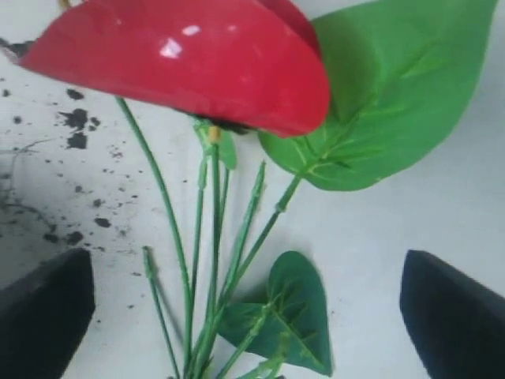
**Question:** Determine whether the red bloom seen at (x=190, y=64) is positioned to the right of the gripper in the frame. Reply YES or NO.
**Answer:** NO.

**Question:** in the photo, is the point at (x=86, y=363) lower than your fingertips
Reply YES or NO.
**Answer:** YES.

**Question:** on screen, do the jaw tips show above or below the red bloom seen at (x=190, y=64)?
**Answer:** Below.

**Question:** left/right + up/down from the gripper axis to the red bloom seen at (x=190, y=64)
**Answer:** Left: 0.6 in, up: 2.5 in.

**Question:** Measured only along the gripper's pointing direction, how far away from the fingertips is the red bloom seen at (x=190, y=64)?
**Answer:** 0.3 in.

